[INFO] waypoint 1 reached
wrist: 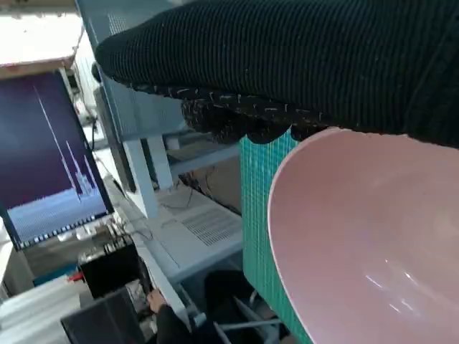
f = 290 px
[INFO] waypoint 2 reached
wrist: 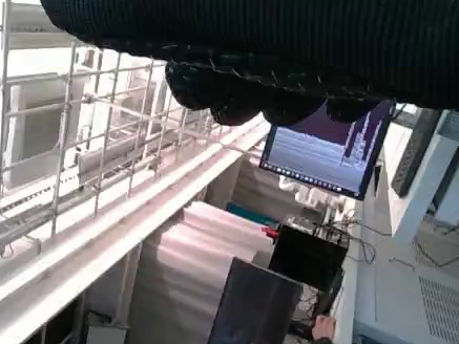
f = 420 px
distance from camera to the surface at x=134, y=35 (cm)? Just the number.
7.3
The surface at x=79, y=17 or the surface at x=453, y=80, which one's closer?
surface at x=453, y=80
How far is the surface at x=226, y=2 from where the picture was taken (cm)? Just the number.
6.3
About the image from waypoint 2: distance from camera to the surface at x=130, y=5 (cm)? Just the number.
7.1
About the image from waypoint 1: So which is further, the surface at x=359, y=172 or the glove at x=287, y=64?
surface at x=359, y=172
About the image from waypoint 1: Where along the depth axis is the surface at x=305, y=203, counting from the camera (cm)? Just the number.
18.4
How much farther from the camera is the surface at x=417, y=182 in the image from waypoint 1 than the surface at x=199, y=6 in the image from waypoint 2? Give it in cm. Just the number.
9.5
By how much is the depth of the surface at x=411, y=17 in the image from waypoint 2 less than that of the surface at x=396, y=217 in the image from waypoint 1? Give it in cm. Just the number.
12.4
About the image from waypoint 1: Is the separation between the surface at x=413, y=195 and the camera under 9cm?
no
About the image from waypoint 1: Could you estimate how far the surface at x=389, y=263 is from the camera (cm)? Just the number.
19.1
